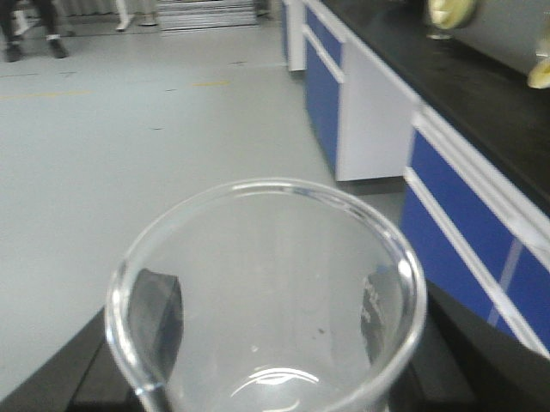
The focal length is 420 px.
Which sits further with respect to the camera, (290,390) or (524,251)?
(524,251)

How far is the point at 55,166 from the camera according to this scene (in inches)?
85.95

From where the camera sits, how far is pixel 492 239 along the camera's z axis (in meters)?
0.698

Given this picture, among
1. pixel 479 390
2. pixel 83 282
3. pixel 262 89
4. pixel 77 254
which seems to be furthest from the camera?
pixel 262 89

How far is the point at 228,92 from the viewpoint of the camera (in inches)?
116.41

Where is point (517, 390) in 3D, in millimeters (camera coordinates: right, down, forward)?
(38, 31, 67)

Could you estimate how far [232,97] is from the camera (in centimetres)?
288.1

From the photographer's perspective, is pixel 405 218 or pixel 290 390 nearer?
pixel 290 390

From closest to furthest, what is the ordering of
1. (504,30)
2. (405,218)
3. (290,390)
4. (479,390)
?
(479,390) < (290,390) < (504,30) < (405,218)

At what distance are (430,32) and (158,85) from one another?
7.648 feet

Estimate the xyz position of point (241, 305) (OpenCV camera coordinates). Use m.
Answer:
(-0.009, 0.032, 0.119)

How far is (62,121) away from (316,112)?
1.583 metres

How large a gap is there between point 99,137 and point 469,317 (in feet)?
8.475

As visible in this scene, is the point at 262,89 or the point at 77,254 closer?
the point at 77,254

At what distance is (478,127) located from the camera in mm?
712

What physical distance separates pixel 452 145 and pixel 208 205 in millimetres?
772

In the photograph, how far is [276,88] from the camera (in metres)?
2.986

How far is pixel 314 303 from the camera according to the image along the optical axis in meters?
0.120

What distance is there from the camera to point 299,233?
0.391ft

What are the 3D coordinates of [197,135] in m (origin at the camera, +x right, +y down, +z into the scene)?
(-0.441, -0.325, 2.427)

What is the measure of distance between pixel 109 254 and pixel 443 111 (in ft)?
4.308

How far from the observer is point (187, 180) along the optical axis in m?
2.032

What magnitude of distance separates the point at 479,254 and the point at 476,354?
2.437 ft
